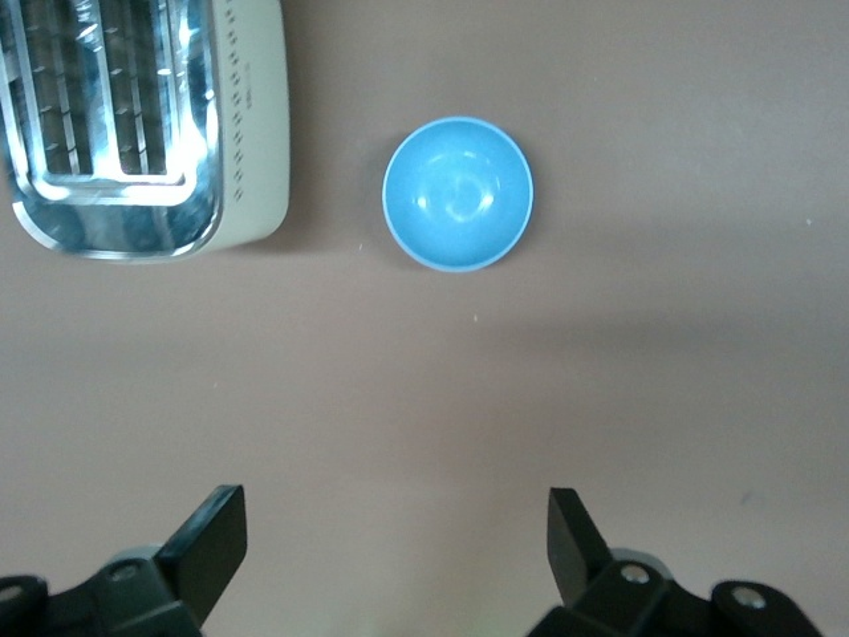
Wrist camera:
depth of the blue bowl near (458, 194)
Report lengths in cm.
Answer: Depth: 49.6 centimetres.
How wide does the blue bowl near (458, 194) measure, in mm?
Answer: Close to 138 millimetres.
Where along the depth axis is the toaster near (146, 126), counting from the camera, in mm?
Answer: I'd estimate 375 millimetres.
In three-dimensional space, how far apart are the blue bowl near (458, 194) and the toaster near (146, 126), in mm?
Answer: ~266 millimetres
